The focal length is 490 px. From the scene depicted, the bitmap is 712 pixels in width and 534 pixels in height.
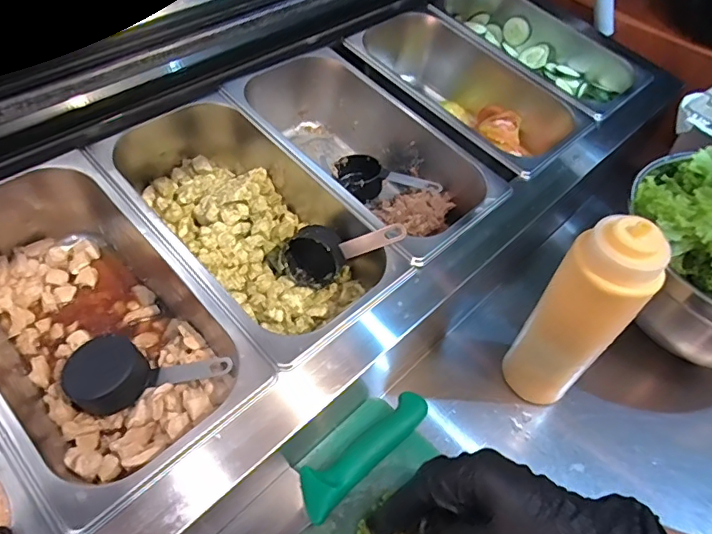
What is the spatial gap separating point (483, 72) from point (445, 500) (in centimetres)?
61.8

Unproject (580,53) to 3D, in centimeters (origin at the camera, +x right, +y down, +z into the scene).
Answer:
(36.4, -34.8, 80.1)

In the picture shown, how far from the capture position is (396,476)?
42.0cm

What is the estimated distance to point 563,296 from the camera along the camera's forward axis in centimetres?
39.8

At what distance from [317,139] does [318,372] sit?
397mm

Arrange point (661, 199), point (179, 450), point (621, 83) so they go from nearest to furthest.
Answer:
point (179, 450), point (661, 199), point (621, 83)

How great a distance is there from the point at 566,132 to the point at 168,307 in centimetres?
56.0

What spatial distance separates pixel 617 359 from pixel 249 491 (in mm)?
431

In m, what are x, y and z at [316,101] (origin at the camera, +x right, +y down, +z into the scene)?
(-0.054, -0.224, 0.667)

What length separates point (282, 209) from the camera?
569 mm

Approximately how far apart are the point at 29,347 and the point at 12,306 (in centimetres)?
5.1

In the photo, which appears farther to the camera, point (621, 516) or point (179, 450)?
point (179, 450)

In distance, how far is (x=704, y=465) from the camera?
478 millimetres

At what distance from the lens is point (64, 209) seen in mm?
497

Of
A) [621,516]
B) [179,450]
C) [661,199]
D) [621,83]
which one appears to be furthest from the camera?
[621,83]

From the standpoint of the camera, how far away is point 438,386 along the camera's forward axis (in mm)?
522

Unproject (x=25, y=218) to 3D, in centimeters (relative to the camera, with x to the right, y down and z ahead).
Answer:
(-33.4, -4.9, 49.7)

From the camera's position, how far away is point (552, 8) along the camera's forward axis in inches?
32.58

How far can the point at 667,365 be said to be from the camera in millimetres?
553

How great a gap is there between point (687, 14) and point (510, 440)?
2.900 feet

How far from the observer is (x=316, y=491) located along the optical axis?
15.46 inches

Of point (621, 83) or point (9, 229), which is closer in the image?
point (9, 229)

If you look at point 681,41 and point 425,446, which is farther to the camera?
point 681,41
